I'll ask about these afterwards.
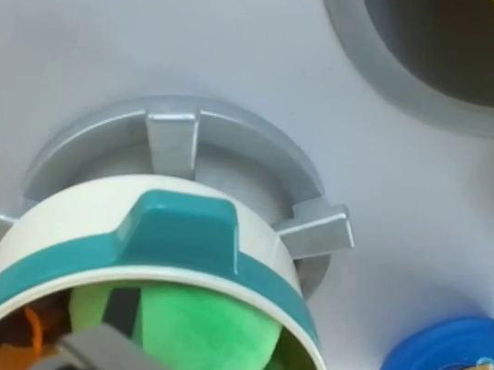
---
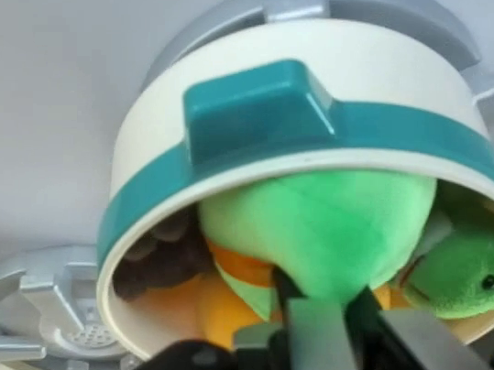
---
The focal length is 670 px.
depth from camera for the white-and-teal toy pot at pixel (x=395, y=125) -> 15.0 cm
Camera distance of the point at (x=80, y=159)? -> 26.5 cm
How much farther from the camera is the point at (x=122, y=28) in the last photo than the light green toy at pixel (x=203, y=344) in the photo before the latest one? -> 2.9 cm
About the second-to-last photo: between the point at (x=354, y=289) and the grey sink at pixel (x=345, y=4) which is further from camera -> the point at (x=354, y=289)
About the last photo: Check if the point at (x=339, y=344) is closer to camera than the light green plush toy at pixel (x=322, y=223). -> yes
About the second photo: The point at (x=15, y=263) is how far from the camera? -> 30.5 cm
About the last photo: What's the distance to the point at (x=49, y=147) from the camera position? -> 25.8 cm
